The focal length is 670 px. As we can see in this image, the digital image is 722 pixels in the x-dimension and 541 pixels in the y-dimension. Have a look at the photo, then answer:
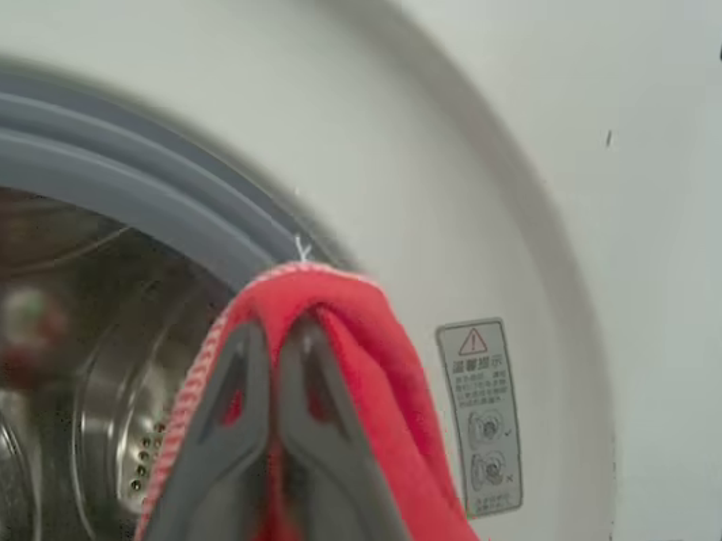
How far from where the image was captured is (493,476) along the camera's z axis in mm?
252

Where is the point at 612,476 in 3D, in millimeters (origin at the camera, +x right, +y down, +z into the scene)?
(92, 77, 266)

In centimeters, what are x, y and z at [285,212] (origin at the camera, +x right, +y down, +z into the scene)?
(-2.3, -1.7, 19.5)

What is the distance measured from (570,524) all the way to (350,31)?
201mm

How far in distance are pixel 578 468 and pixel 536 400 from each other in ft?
0.117

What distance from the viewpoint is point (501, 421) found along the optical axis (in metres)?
0.246

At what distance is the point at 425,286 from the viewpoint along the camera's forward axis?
220mm

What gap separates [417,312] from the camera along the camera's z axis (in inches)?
8.72

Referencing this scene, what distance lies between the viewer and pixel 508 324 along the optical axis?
0.234 metres

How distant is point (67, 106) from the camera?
0.166 meters

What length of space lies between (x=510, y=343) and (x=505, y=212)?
0.047 meters

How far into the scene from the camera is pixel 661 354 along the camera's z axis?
24.3cm

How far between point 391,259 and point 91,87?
10.3 cm

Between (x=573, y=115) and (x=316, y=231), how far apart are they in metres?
0.085

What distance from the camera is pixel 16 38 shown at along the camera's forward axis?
155 millimetres

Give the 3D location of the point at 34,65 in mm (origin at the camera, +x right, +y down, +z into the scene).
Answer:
(-84, -53, 159)

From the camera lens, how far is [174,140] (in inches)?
7.02
